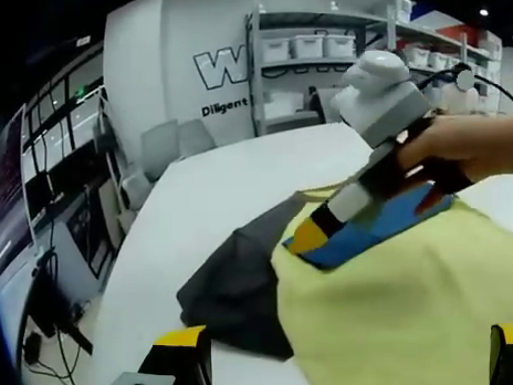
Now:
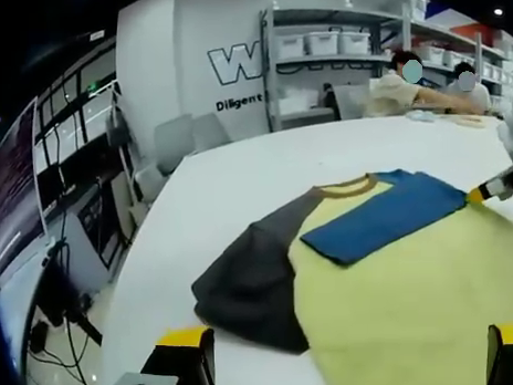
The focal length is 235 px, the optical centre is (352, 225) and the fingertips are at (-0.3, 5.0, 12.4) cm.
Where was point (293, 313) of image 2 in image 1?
[277, 319]
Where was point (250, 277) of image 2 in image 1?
[234, 283]
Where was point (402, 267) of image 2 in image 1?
[386, 270]
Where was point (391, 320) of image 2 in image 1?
[376, 324]
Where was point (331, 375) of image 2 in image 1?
[317, 381]
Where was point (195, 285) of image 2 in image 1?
[180, 294]
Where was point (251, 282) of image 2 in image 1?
[235, 289]
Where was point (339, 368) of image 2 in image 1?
[326, 374]
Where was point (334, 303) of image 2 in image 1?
[317, 308]
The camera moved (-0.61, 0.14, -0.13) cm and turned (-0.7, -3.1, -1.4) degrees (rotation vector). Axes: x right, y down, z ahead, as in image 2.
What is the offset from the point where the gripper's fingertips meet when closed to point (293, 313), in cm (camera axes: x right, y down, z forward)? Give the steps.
Match in image 1: (277, 319)
Lens distortion: too large to triangulate
Depth ≈ 21.7 cm
Right of the camera ≈ -5.8 cm
Down from the camera ≈ 8.7 cm
From the fingertips = (right, down, depth) - fingertips = (-5.8, 8.7, 21.7) - (-0.3, 5.0, 12.4) = (-5.5, 3.7, 9.3) cm
Between the fingers? no
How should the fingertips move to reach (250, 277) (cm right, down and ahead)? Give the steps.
Match in image 1: (234, 283)
Lens distortion: too large to triangulate
Depth ≈ 25.5 cm
Right of the camera ≈ -12.1 cm
Down from the camera ≈ 6.1 cm
From the fingertips = (right, down, depth) - fingertips = (-12.1, 6.1, 25.5) - (-0.3, 5.0, 12.4) = (-11.8, 1.1, 13.1) cm
Between the fingers? no
